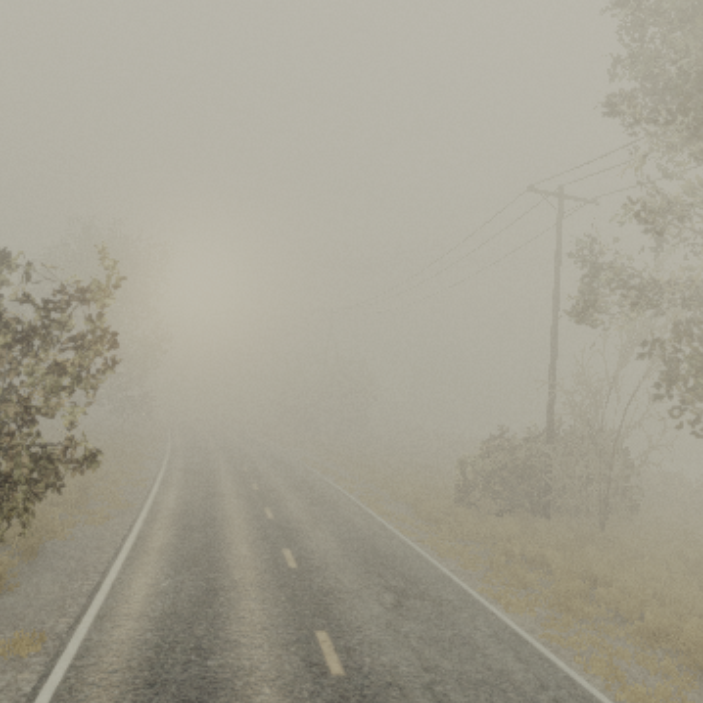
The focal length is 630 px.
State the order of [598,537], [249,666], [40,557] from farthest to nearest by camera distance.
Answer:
[598,537], [40,557], [249,666]

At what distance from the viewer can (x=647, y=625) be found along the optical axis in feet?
41.3

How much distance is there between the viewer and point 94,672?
8454 millimetres

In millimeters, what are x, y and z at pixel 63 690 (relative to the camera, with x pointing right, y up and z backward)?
(-3549, -4063, -7962)

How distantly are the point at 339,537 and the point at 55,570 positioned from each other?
7.12m

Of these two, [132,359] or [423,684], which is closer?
[423,684]

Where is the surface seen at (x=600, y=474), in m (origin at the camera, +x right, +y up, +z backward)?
(7.84, -3.80, -21.79)

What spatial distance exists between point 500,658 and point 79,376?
761cm

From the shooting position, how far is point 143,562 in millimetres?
13433

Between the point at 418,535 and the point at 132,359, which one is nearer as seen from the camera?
the point at 418,535

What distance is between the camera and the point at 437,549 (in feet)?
59.1

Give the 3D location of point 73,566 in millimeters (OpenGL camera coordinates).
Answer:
(-5872, -4429, -13323)

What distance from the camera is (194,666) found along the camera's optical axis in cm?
882

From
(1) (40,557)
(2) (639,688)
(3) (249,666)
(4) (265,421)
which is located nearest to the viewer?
(3) (249,666)

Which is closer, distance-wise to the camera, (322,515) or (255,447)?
(322,515)

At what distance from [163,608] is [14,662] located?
2511mm

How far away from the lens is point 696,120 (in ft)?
36.6

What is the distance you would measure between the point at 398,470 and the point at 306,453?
936cm

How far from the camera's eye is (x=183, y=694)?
807cm

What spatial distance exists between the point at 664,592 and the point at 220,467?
18842mm
